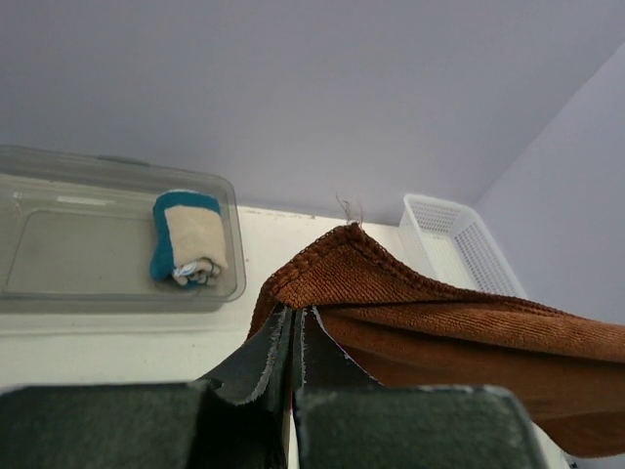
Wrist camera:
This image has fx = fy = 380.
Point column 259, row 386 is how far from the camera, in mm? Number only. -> 68
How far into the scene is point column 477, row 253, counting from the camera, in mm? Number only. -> 1052
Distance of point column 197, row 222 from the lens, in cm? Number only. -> 69.9
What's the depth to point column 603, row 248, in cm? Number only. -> 81.3
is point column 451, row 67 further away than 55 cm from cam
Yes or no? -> Yes.
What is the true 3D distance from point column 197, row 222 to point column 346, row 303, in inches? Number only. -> 23.2
